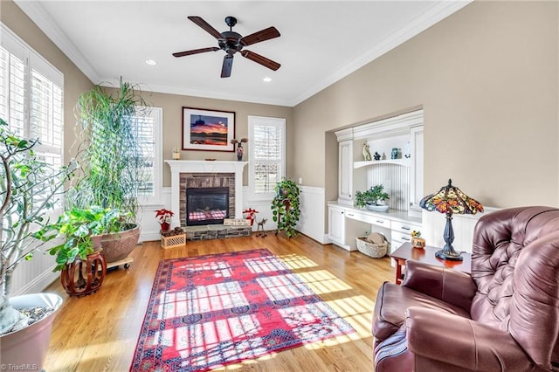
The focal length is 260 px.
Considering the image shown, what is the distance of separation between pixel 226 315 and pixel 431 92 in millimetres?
3034

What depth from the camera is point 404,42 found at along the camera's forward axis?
298 cm

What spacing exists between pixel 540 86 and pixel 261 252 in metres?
3.64

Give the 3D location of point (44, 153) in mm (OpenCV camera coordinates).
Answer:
(-2576, -360, 2830)

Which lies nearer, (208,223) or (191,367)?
(191,367)

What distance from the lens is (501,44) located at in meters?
2.13

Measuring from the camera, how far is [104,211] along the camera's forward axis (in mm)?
2123

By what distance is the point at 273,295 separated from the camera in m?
2.72

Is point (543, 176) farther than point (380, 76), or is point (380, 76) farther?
point (380, 76)

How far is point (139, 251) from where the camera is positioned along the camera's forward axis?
426cm

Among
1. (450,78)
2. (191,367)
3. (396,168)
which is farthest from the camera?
(396,168)

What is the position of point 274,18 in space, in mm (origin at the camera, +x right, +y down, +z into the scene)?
(-51, -1769, 2725)

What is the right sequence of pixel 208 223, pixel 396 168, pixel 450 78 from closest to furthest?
1. pixel 450 78
2. pixel 396 168
3. pixel 208 223

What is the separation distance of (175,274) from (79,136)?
2.45 metres

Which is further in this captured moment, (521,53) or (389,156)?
(389,156)

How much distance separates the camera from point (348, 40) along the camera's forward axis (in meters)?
3.15

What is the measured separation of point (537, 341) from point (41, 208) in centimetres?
254

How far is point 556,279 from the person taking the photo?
979 millimetres

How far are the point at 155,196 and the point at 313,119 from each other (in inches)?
132

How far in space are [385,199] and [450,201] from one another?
1978 millimetres

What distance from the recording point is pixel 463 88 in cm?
243

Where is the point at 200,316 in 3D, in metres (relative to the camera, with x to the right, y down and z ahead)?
(-0.71, 1.18, 2.32)

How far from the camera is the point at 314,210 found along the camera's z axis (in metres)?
5.02
